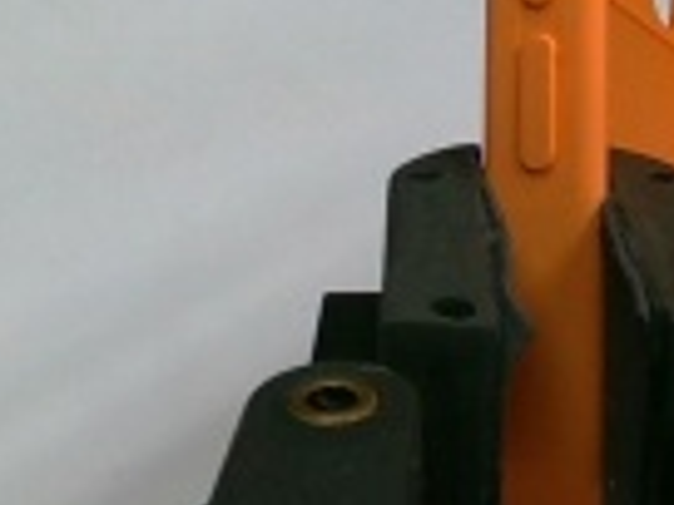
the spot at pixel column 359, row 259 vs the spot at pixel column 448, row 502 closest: the spot at pixel column 448, row 502
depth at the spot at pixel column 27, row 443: 10.6 inches
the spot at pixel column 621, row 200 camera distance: 4.0 inches
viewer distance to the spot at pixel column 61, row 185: 13.2 inches
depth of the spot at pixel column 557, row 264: 3.9 inches
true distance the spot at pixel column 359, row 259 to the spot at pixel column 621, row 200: 9.4 inches
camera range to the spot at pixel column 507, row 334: 3.6 inches
